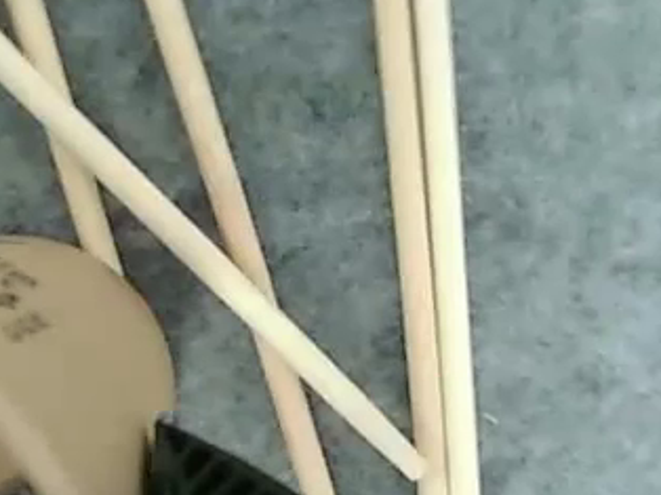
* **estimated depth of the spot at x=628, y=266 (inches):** 6.8
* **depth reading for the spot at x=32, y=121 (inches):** 6.0
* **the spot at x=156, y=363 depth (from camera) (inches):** 5.7
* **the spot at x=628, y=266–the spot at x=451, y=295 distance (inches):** 1.2
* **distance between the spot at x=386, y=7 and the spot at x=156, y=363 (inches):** 2.6
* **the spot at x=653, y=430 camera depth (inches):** 7.1
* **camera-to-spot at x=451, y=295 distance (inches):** 6.6
